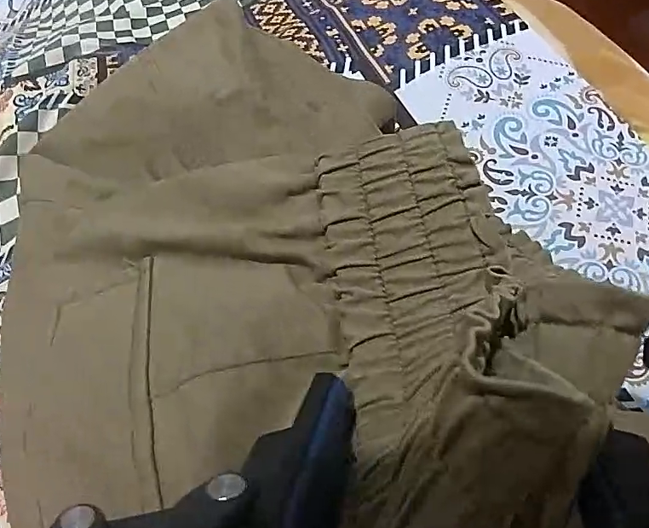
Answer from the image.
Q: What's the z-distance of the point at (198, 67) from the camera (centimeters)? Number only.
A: 26.0
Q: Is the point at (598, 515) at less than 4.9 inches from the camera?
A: Yep
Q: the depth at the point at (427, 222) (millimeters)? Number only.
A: 159
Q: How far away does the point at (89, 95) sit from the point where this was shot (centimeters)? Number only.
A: 27.5
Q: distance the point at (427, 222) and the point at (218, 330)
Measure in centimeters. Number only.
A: 7.1
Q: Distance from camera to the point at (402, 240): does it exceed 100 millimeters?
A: Yep
